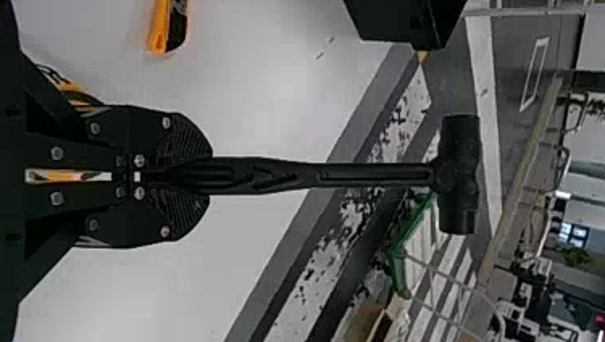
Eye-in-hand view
Could you check if pixel (425, 49) is closer to the camera than 1 m? Answer yes or no. Yes
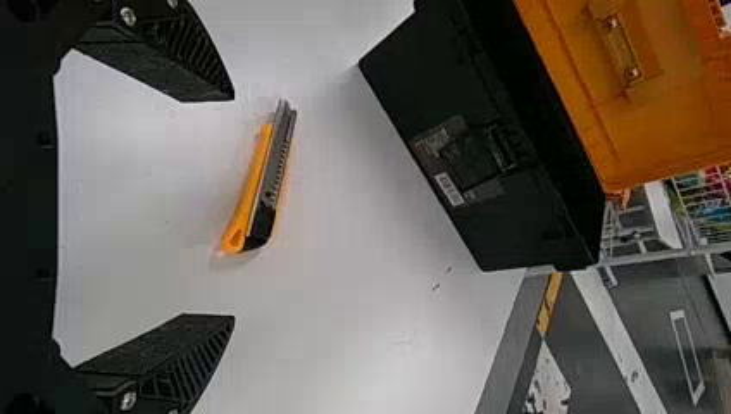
Could you check if the utility knife at (261, 176) is closer to the camera than 0.23 m? Answer yes or no. No
